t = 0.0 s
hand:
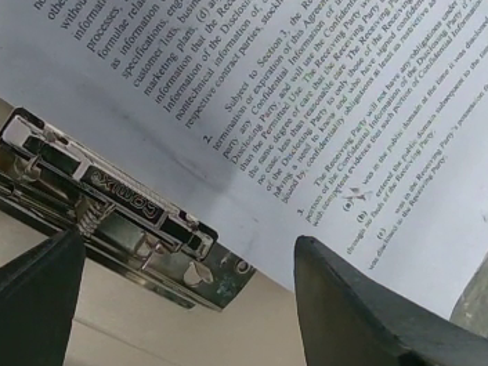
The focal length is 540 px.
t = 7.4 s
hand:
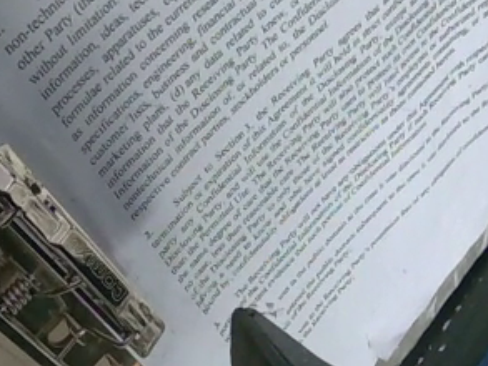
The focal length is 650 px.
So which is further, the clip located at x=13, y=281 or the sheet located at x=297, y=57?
the sheet
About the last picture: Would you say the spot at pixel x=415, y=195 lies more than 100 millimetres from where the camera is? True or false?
true
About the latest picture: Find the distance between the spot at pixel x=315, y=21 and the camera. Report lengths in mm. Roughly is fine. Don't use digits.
one hundred ninety-nine millimetres
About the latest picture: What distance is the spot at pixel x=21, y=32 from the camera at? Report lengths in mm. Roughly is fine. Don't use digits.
one hundred thirty-seven millimetres
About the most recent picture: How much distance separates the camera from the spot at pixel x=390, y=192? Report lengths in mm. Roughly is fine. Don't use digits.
two hundred fifty-three millimetres
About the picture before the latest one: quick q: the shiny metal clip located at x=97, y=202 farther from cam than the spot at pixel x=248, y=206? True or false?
false
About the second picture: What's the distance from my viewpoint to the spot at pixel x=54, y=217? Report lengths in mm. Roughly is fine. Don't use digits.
one hundred fifty-four millimetres
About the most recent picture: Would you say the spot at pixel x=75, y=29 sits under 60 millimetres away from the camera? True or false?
false
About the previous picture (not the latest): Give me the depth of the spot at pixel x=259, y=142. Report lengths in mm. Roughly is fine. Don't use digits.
one hundred eighty-six millimetres
